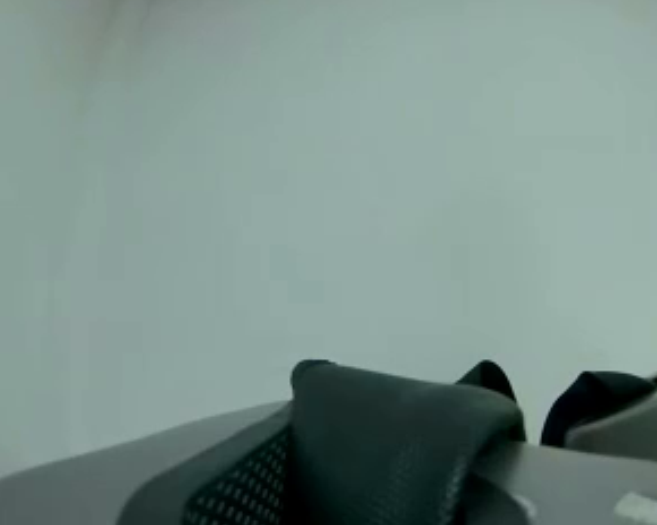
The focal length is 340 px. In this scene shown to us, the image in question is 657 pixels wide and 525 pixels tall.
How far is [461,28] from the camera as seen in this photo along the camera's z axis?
887 mm

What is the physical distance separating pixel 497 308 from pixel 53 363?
1.50 m

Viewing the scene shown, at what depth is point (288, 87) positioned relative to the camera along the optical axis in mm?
988

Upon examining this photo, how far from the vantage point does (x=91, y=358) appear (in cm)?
105.3

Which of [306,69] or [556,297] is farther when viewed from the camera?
[306,69]

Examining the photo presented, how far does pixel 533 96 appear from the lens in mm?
826

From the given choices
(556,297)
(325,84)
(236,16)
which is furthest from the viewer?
(236,16)

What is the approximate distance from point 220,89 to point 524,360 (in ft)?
4.01

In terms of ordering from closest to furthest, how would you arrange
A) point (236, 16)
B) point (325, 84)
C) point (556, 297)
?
1. point (556, 297)
2. point (325, 84)
3. point (236, 16)

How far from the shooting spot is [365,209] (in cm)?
90.0

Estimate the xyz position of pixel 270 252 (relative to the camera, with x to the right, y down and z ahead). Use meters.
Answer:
(-0.162, -0.028, 0.944)

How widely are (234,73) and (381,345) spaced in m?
0.98

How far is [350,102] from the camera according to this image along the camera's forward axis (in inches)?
36.97

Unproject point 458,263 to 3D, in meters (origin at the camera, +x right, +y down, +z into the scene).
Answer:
(0.329, 0.005, 0.836)

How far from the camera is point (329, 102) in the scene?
95.3cm

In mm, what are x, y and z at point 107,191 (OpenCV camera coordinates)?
(-812, -255, 1107)

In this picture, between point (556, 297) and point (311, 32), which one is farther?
point (311, 32)

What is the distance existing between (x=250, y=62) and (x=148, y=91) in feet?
1.42

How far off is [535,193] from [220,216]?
888 mm

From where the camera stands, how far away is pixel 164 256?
1.02m

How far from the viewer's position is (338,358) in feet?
2.86

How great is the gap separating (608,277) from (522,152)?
40.0cm

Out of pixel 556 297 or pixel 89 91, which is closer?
pixel 556 297
